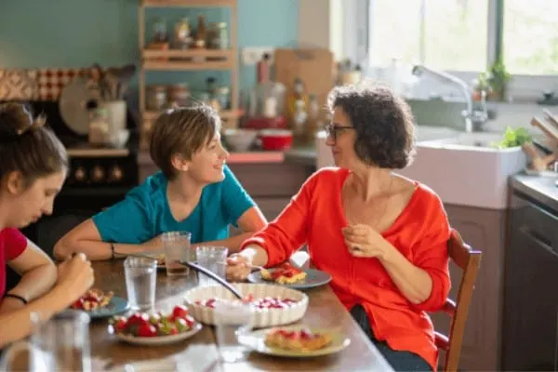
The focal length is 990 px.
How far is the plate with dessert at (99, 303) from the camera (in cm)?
217.6
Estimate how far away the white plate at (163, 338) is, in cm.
194.8
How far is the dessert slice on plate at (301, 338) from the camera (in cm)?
190.2
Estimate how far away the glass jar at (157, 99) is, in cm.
455.1
